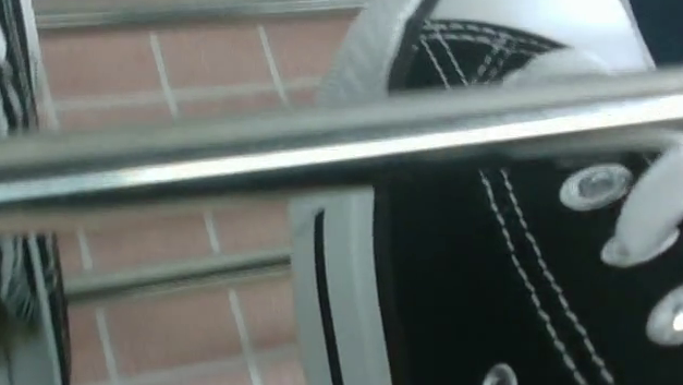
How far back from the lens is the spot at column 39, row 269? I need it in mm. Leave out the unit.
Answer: 181
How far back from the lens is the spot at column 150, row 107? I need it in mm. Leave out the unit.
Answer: 401
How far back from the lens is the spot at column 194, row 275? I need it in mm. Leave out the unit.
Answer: 359
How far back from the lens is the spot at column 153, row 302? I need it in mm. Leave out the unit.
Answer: 350
